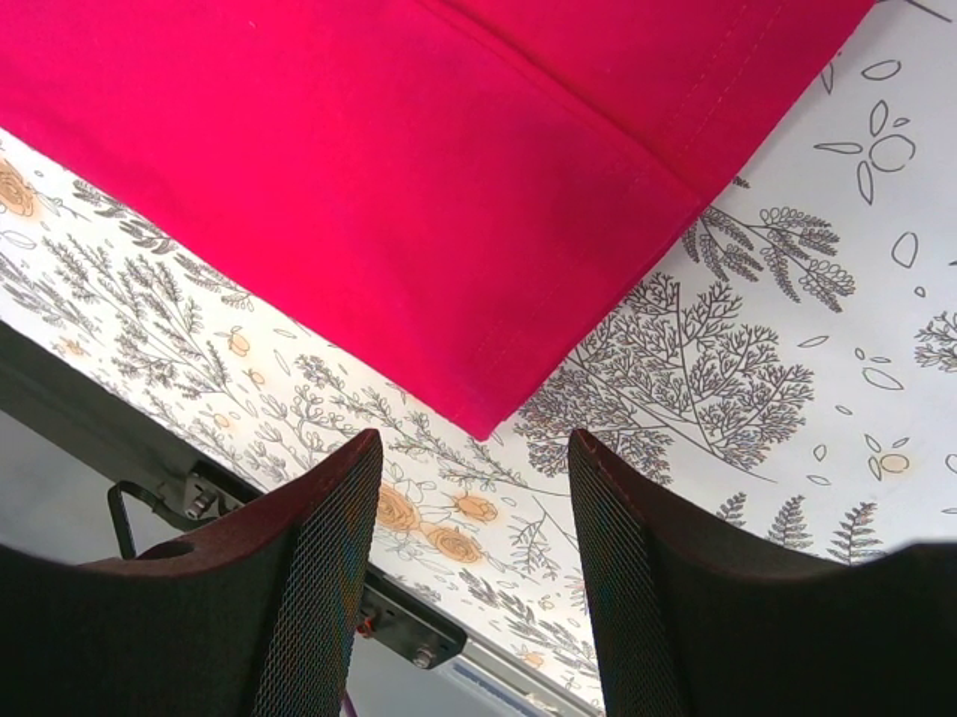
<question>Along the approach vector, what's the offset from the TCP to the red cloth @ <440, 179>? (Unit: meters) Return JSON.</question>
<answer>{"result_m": 0.067}</answer>
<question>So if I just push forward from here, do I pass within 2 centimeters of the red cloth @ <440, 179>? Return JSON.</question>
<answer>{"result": false}</answer>
